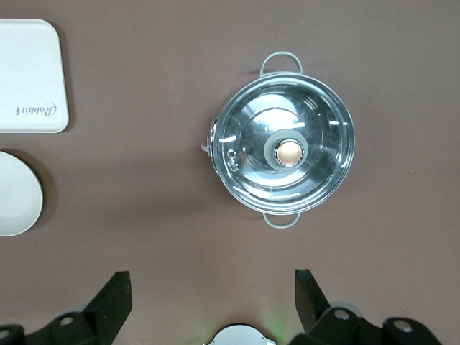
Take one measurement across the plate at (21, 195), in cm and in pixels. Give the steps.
Actual size ≈ 16.5 cm
Edge pixels: (21, 162), (21, 233)
Size in pixels = 233 − 162 = 71 px
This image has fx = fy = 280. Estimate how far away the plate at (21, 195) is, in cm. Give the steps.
Distance = focal length × actual size ÷ size in pixels = 280 × 16.5 ÷ 71 = 65.1 cm
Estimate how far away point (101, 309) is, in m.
0.115
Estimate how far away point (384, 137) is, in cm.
59.9
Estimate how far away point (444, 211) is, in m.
0.636
